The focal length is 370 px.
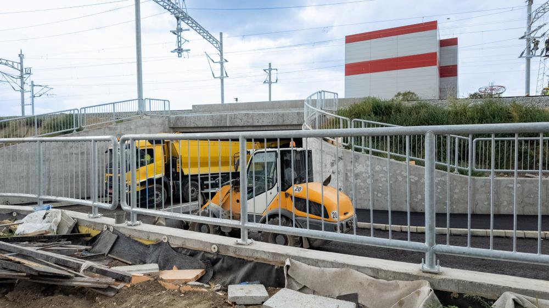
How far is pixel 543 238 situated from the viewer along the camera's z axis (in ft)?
21.5

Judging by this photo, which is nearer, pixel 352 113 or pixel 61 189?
pixel 61 189

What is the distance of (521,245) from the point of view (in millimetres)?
6188

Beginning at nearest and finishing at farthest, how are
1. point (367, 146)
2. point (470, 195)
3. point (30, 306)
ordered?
point (470, 195) → point (30, 306) → point (367, 146)

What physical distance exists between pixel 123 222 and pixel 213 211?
132cm

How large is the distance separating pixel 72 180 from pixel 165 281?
10.5ft

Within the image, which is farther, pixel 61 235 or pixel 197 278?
pixel 61 235

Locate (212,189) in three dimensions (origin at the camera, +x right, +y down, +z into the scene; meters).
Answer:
(-1.08, 0.63, 6.38)

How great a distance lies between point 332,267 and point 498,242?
453cm

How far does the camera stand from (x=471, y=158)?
3273 mm

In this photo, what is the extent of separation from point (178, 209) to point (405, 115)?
8868 millimetres

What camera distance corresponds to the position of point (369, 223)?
7.40 metres

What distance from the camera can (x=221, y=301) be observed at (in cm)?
343

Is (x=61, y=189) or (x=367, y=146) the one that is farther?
(x=367, y=146)

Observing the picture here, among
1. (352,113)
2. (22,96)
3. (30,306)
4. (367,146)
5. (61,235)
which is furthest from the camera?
(22,96)

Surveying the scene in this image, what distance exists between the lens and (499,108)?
12078 millimetres

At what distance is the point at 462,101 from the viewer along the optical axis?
13430 millimetres

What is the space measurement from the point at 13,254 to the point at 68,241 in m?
0.94

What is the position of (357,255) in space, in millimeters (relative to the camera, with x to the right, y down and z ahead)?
(1260, 1534, 5547)

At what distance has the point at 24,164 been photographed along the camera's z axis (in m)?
6.41

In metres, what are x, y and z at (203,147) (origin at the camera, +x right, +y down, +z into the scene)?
(-2.11, -0.20, 10.88)

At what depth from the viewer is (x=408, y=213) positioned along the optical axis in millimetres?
3236

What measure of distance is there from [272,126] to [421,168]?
28.8 ft
